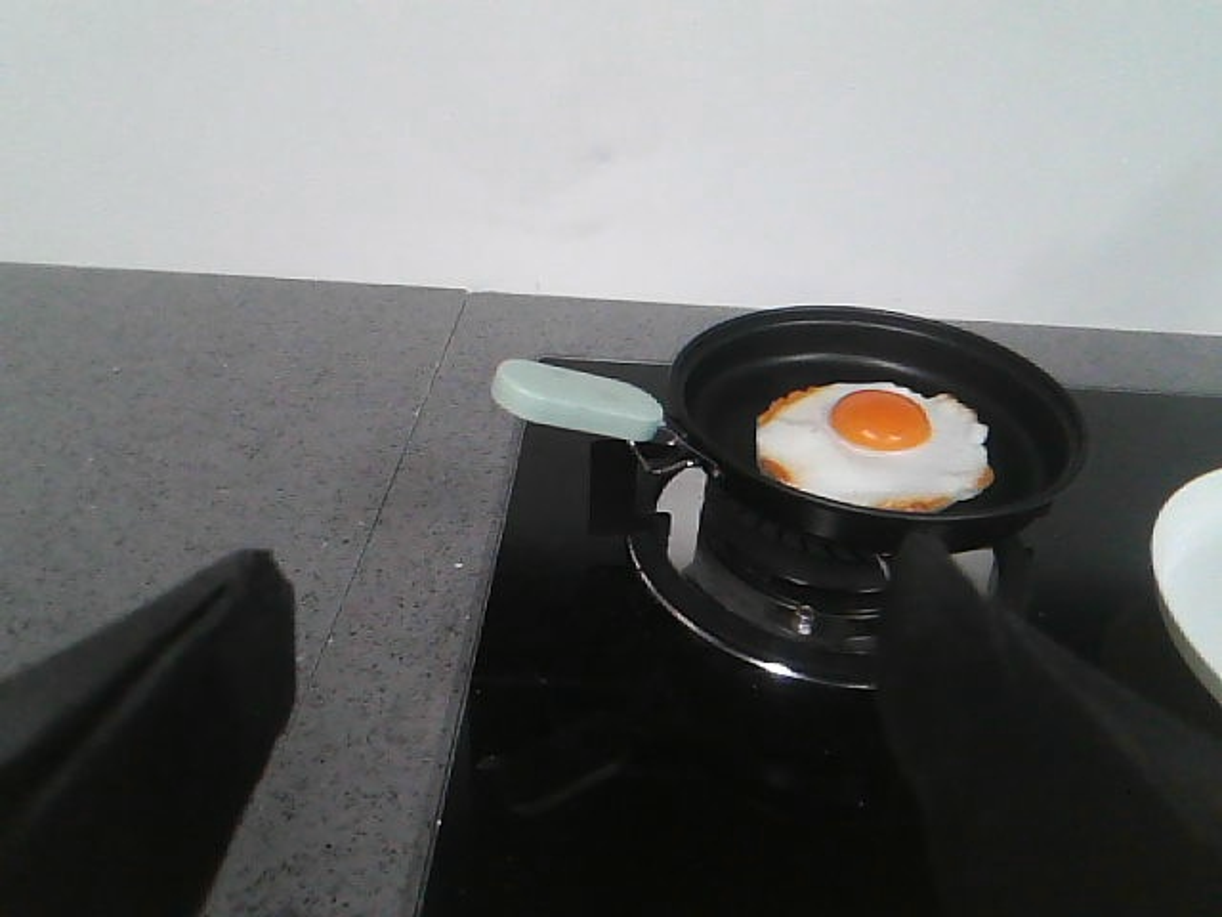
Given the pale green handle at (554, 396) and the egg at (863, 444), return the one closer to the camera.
the pale green handle
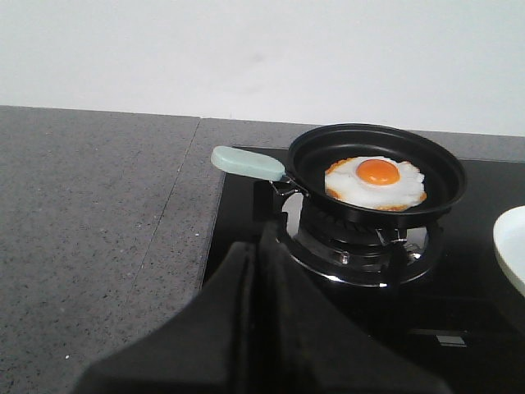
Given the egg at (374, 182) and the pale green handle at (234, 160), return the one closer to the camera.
the pale green handle
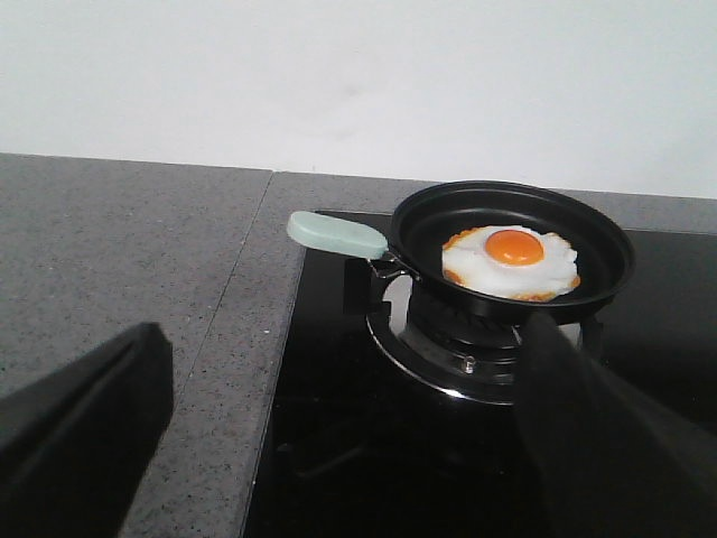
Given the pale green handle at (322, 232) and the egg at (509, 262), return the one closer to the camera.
the pale green handle
